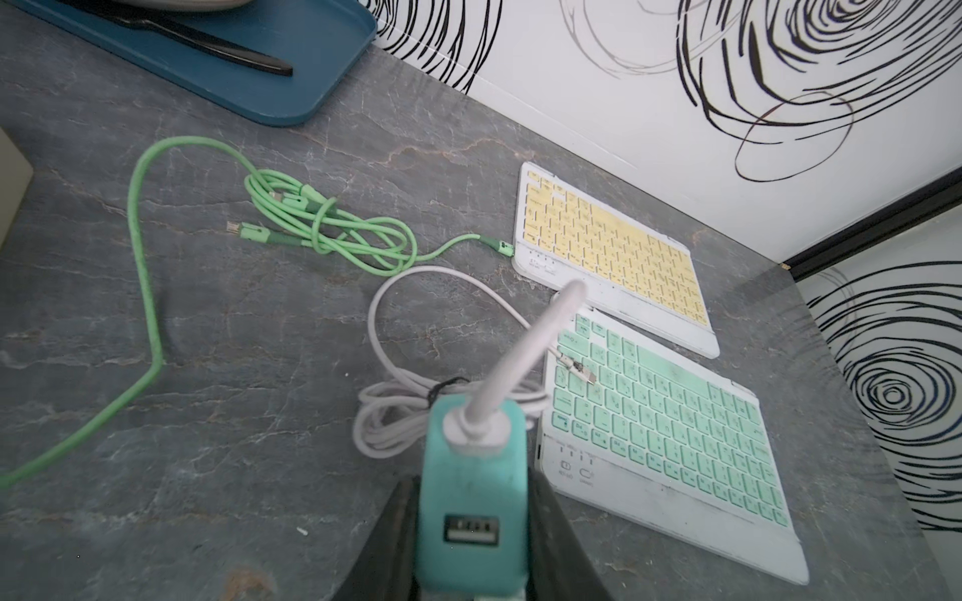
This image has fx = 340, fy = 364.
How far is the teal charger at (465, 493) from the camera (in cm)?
7.9
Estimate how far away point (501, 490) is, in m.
0.08
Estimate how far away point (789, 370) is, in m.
0.40
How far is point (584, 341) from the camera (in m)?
0.28
